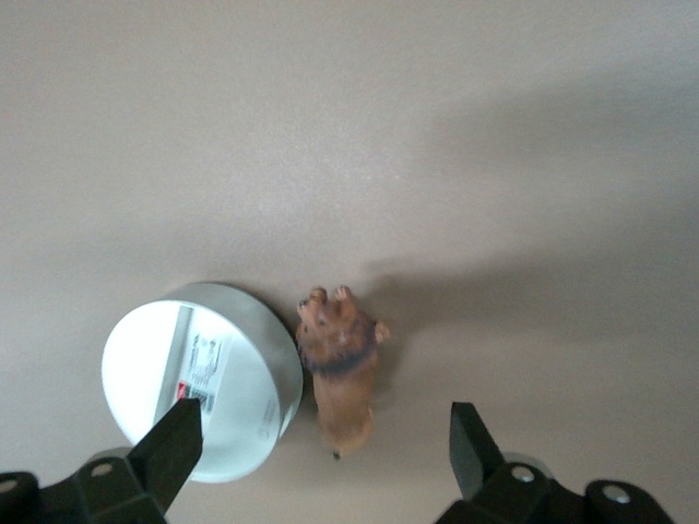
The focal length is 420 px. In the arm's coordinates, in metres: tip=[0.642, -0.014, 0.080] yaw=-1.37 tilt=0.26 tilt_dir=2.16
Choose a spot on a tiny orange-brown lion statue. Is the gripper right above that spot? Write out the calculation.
Tiny orange-brown lion statue: pixel (339, 337)
Spot straight below the gripper: (345, 392)
Gap right in the picture ≈ 0.000 m
Gap up in the picture ≈ 0.029 m
Picture right, in the arm's axes = (cos(yaw), sin(yaw)) = (cos(-1.37), sin(-1.37)) = (0.199, -0.980)
Picture up, in the arm's axes = (-sin(yaw), cos(yaw)) = (0.980, 0.199)
Move = gap right × picture right + gap up × picture up = 0.000 × (0.199, -0.980) + 0.029 × (0.980, 0.199) = (0.028, 0.006) m
New position = tip + move = (0.642, -0.014) + (0.028, 0.006) = (0.670, -0.008) m
Length of the move = √(0.028² + 0.006²) = 0.029 m
Lined up (within 0.02 m)? 0.029 ≥ 0.02, so no
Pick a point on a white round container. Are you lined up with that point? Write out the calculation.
White round container: pixel (208, 343)
Spot straight below the gripper: (345, 392)
Gap right in the picture ≈ -0.089 m
Gap up in the picture ≈ 0.005 m
Picture right, in the arm's axes = (cos(yaw), sin(yaw)) = (cos(-1.37), sin(-1.37)) = (0.199, -0.980)
Picture up, in the arm's axes = (-sin(yaw), cos(yaw)) = (0.980, 0.199)
Move = gap right × picture right + gap up × picture up = -0.089 × (0.199, -0.980) + 0.005 × (0.980, 0.199) = (-0.013, 0.088) m
New position = tip + move = (0.642, -0.014) + (-0.013, 0.088) = (0.629, 0.074) m
Length of the move = √((-0.013)² + 0.088²) = 0.089 m
Lined up (within 0.02 m)? 0.089 ≥ 0.02, so no
